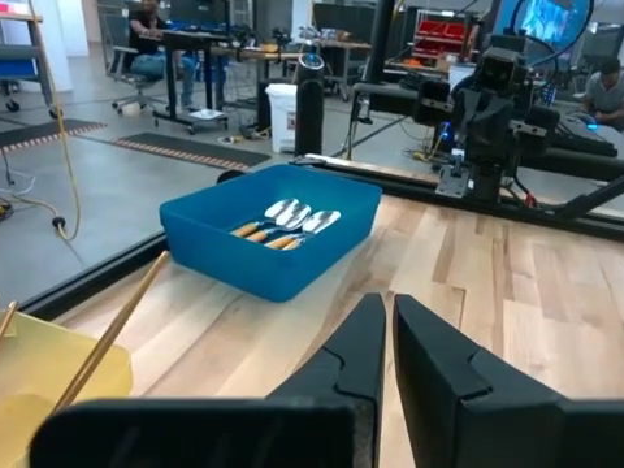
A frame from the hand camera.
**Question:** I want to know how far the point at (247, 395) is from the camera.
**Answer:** 33.6 cm

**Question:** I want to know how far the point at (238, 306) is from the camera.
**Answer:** 44.3 cm

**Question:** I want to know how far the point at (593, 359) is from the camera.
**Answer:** 38.5 cm

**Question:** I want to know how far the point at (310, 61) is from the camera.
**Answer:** 198.8 cm

